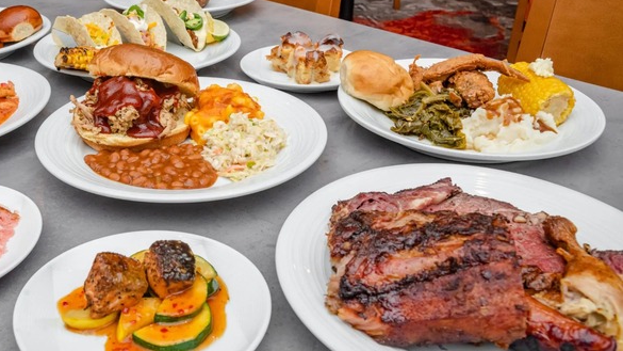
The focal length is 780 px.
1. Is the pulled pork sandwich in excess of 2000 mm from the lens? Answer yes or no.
No.
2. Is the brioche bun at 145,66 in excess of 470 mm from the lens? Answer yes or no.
Yes.
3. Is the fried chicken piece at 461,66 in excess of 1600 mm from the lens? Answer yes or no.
No.
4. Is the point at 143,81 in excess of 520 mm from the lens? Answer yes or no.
Yes.
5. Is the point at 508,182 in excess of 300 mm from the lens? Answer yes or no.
Yes.
